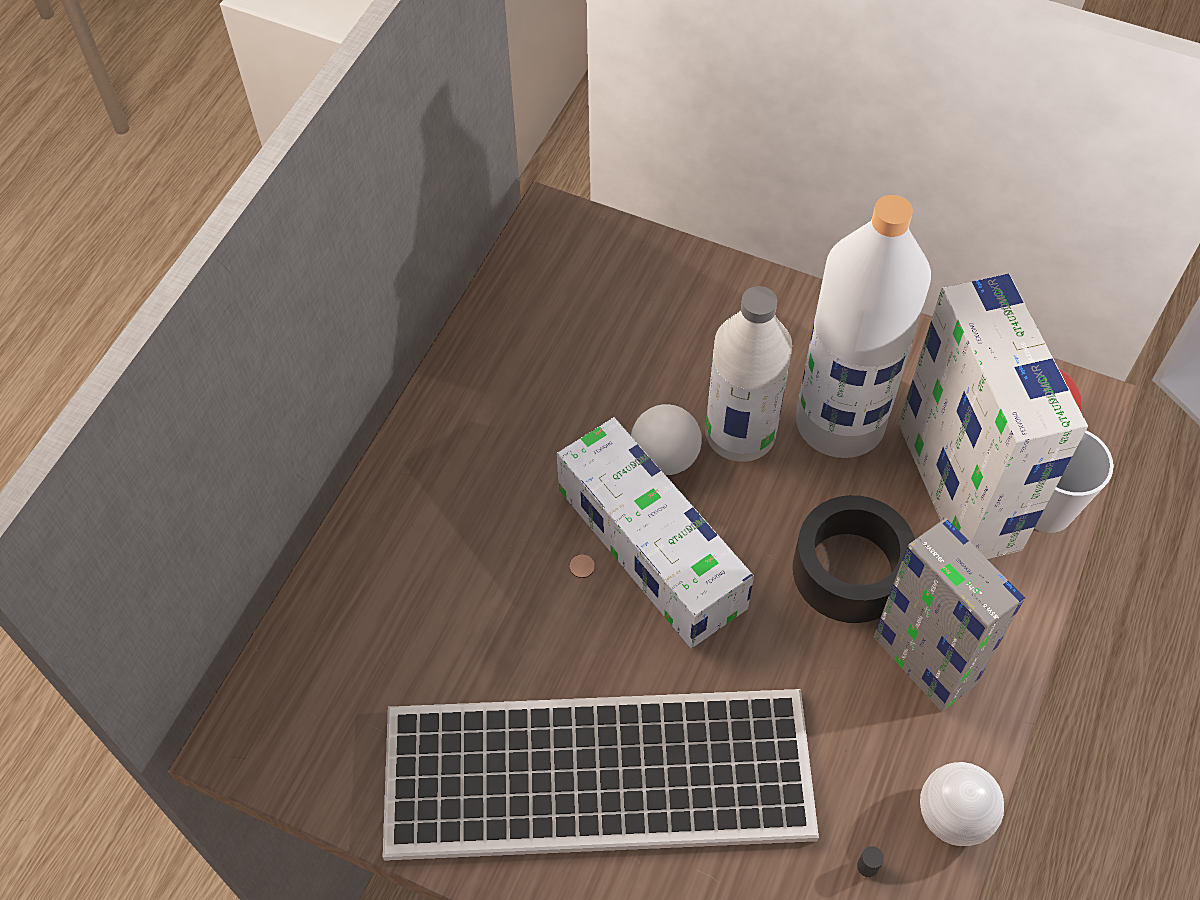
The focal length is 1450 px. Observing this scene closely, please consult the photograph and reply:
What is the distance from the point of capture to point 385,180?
4.206ft

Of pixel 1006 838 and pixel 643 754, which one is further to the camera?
pixel 1006 838

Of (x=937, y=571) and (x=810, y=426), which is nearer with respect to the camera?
(x=937, y=571)

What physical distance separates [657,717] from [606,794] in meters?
0.080

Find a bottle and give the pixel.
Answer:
(863, 332)

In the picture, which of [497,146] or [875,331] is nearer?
[875,331]

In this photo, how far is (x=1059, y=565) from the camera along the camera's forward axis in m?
1.332

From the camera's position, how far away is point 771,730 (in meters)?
1.234

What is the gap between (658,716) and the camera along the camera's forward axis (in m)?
1.241

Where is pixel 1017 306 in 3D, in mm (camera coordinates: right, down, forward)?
(350, -120, 1215)

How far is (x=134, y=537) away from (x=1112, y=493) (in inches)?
68.91

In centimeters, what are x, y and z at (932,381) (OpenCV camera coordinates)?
(29.7, -6.1, 129.6)

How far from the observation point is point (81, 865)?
2073 millimetres

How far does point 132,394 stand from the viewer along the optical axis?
1018 millimetres

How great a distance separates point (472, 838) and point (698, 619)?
262 millimetres

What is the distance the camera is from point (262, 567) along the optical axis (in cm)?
133.1

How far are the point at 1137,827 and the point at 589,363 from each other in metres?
1.193

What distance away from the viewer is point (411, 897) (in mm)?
2046

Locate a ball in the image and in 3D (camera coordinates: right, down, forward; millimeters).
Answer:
(962, 804), at (288, 282, 1152)
